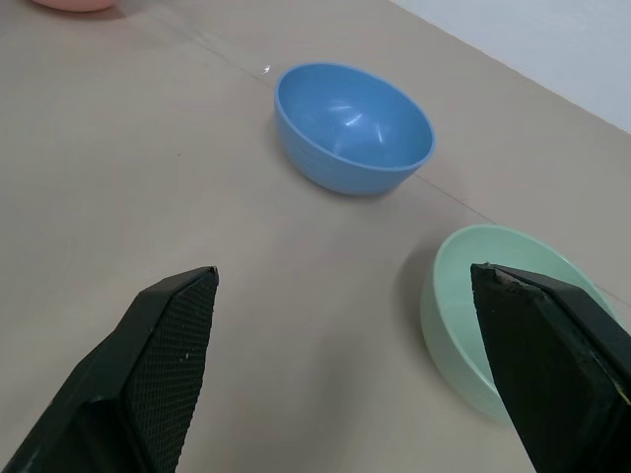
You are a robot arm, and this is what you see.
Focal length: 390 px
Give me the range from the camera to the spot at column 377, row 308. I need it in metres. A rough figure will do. 0.25 meters
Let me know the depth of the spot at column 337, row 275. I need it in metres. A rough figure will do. 0.26 meters
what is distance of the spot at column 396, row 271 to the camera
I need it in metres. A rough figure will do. 0.28 meters
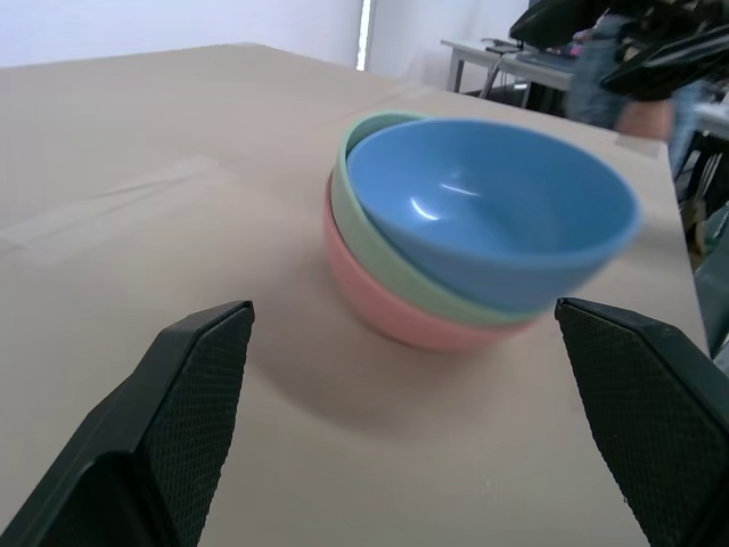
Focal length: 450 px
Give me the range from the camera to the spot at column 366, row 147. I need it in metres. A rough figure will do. 0.23 meters
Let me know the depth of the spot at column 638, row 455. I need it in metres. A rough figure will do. 0.07 meters
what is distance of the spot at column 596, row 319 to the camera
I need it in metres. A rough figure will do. 0.09 meters
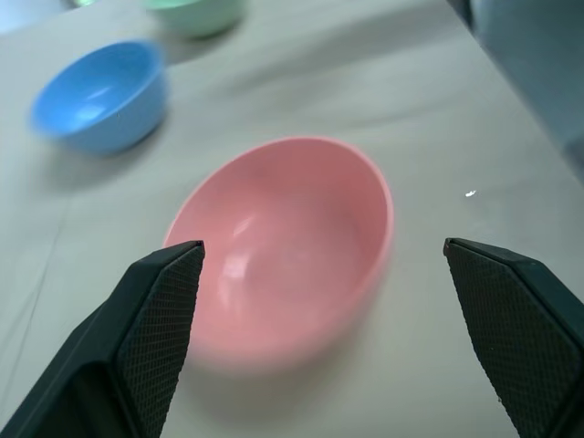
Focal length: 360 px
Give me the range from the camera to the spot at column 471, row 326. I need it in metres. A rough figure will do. 0.09 meters
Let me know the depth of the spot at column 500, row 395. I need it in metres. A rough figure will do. 0.08 meters
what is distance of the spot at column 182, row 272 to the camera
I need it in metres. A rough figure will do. 0.08 meters
